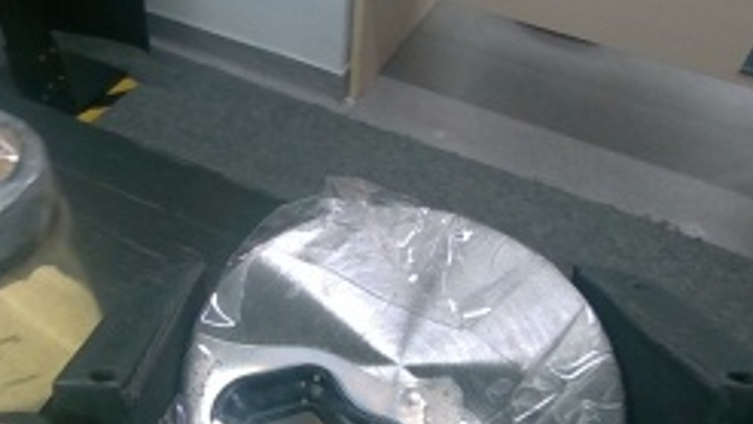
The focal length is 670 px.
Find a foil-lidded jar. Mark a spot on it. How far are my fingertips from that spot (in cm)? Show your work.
Where the fingertips would meet: pixel (381, 305), depth ≈ 11.2 cm
Foil-lidded jar: pixel (400, 404), depth ≈ 7.8 cm
Ahead = object depth - fingertip depth = 7.8 - 11.2 = -3.4 cm
Right of the fingertips ≈ 0.0 cm
Down from the fingertips ≈ 1.0 cm
Distance = √(ahead² + right² + down²) = √((-3.4)² + 0.0² + 1.0²) = 3.5 cm
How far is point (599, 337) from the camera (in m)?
0.085
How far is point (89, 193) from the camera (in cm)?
35.1
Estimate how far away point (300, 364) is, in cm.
8.1
